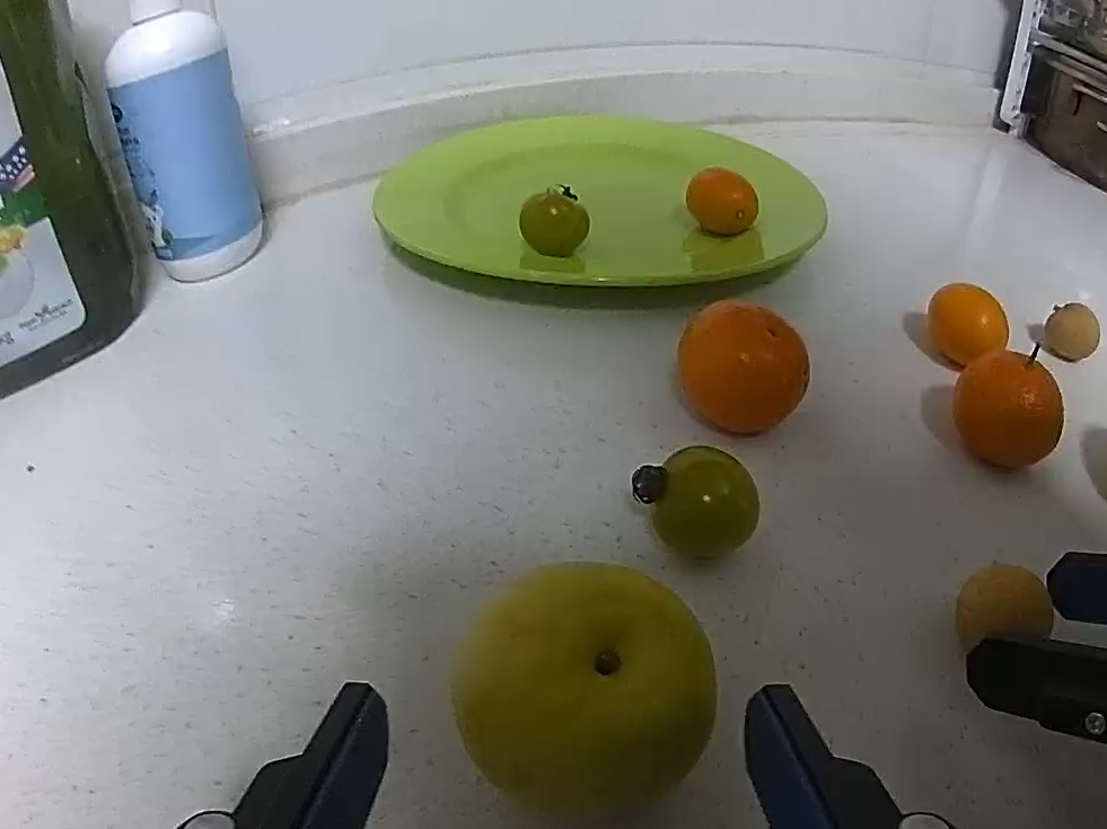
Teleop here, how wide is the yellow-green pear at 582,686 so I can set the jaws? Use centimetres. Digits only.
4.6
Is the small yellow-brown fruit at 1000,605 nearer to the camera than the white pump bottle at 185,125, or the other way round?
small yellow-brown fruit
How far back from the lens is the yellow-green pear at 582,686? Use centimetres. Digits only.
10.9
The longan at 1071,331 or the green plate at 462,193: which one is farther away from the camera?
green plate
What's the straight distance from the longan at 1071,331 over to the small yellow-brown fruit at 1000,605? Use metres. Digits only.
0.186
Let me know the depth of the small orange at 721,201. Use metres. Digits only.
0.281
